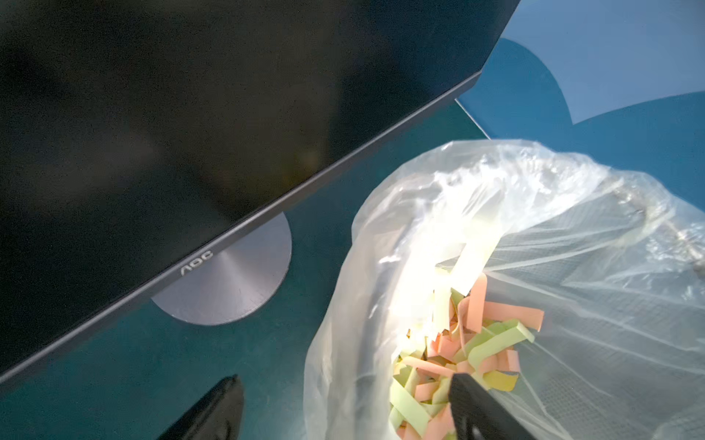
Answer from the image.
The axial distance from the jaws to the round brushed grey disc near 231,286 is 20 centimetres.
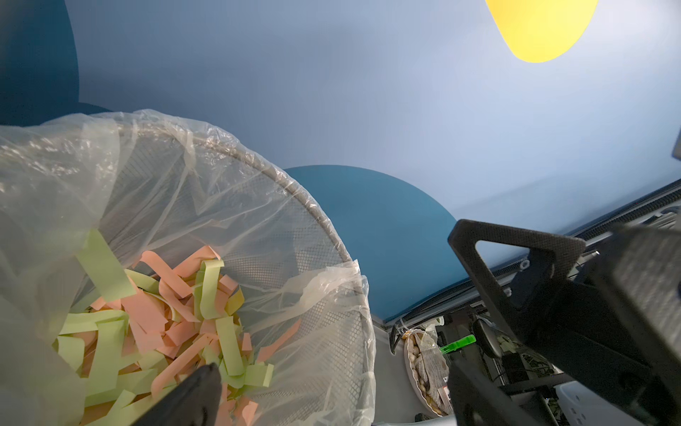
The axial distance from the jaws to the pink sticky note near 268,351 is 13 centimetres.
